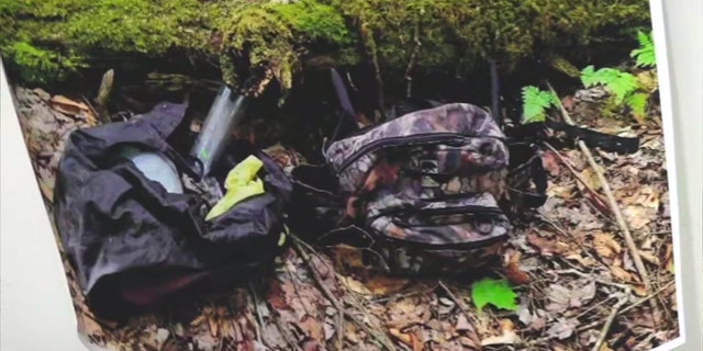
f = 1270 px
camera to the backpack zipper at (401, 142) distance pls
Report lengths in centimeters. Approximately 232.8 centimeters.
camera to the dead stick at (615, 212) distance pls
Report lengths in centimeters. Approximately 237.9 centimeters.
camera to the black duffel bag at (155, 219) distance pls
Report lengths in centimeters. Approximately 236.9 centimeters.
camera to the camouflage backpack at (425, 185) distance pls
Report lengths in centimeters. Approximately 234.3 centimeters.
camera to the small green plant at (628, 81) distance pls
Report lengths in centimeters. Approximately 234.1 centimeters.
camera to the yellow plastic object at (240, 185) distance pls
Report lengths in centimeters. Approximately 237.7 centimeters.
